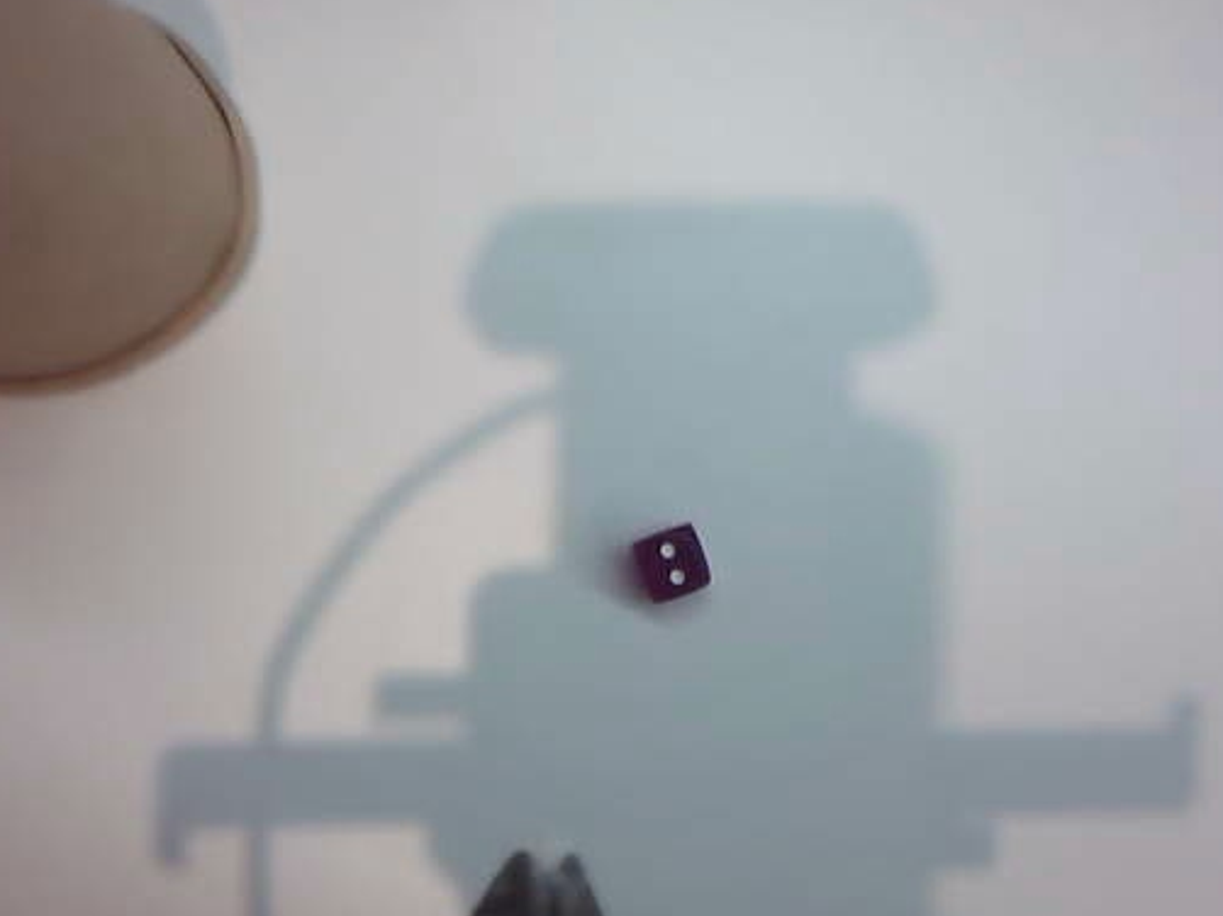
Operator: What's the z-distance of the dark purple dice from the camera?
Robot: 197 mm
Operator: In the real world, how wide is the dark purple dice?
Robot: 12 mm
